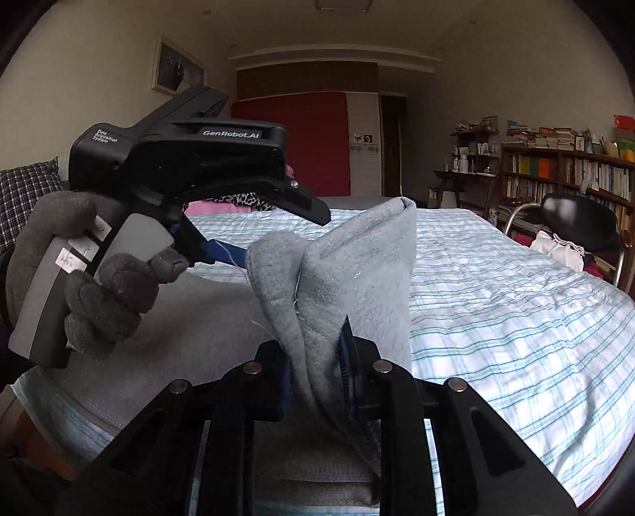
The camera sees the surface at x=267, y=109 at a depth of three hundred twenty-five centimetres.
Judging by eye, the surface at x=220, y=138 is ten centimetres from the camera.
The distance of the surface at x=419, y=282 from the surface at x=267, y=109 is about three hundred eighty-six centimetres.
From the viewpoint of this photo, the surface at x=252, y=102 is three hundred twenty-two centimetres away.
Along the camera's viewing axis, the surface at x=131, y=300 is eleven centimetres out.
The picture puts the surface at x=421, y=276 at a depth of thirty-eight centimetres.
